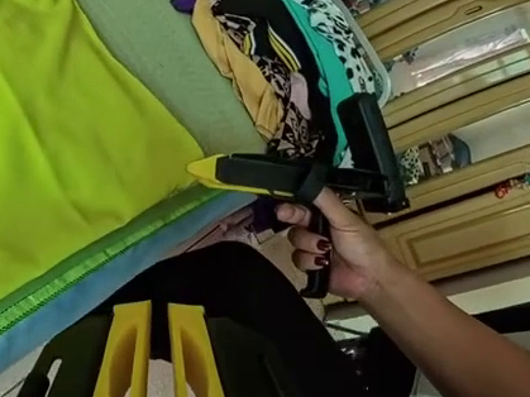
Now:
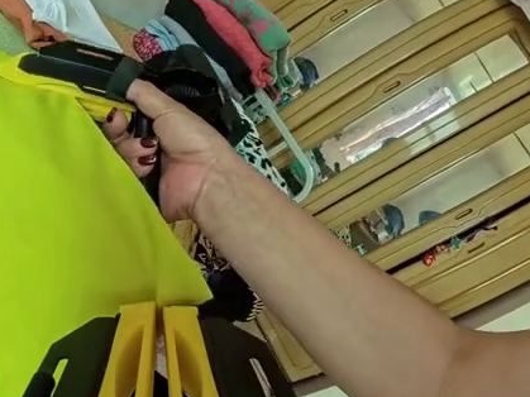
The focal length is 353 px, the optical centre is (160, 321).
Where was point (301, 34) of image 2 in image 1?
out of view
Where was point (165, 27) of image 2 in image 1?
out of view
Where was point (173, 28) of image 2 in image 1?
out of view
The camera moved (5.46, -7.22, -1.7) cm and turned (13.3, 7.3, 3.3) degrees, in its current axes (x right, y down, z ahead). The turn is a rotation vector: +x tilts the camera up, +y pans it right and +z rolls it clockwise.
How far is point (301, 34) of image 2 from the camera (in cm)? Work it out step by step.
Match in image 1: out of view, so can't triangulate
Estimated depth: about 120.7 cm
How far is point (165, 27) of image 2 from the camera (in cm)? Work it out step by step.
Match in image 1: out of view, so can't triangulate
Estimated depth: about 100.7 cm
